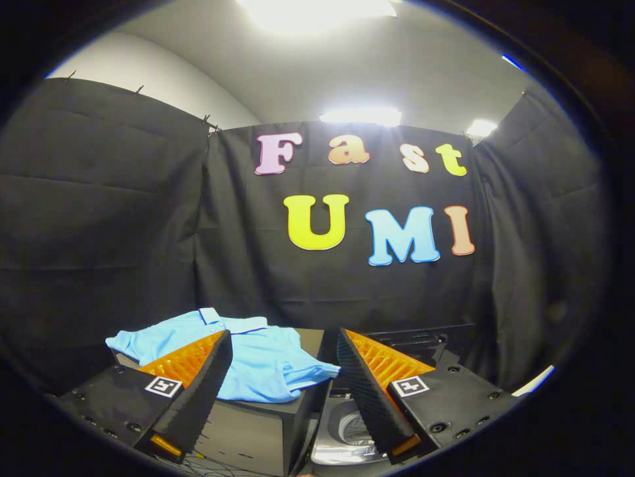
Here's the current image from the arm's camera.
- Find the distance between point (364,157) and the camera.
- 43.9 in.
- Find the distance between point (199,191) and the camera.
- 39.8 in.
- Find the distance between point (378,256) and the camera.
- 38.8 in.
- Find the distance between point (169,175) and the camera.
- 33.0 in.
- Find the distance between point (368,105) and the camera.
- 85.4 in.
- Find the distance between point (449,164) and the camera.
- 42.5 in.
